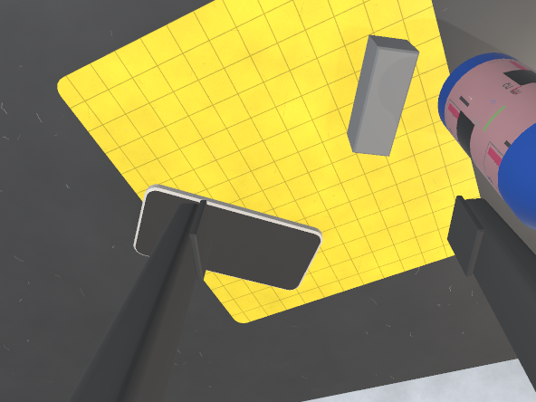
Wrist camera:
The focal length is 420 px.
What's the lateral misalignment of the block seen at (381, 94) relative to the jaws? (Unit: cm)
For the block seen at (381, 94): 4.8 centimeters to the right.

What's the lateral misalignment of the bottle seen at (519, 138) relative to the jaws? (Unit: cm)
For the bottle seen at (519, 138): 10.4 centimeters to the right.

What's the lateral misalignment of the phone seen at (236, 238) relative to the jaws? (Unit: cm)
For the phone seen at (236, 238): 5.6 centimeters to the left.

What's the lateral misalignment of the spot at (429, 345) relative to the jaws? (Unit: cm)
For the spot at (429, 345): 14.1 centimeters to the right.

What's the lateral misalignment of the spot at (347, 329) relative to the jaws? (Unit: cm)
For the spot at (347, 329): 4.9 centimeters to the right.

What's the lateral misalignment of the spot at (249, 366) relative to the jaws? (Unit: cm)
For the spot at (249, 366): 5.6 centimeters to the left.

